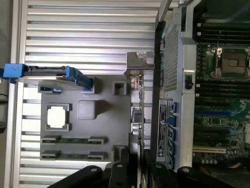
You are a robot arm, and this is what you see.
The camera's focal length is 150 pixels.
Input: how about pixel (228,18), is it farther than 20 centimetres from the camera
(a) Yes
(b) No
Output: (a)
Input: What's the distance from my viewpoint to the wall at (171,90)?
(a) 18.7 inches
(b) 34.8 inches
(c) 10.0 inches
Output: (c)
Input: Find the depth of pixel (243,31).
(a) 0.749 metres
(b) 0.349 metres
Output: (b)
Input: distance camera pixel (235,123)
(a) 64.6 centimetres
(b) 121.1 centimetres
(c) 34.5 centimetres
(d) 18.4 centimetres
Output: (c)
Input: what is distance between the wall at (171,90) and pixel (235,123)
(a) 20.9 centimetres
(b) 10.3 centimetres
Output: (a)
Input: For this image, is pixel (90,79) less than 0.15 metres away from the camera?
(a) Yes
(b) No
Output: (b)
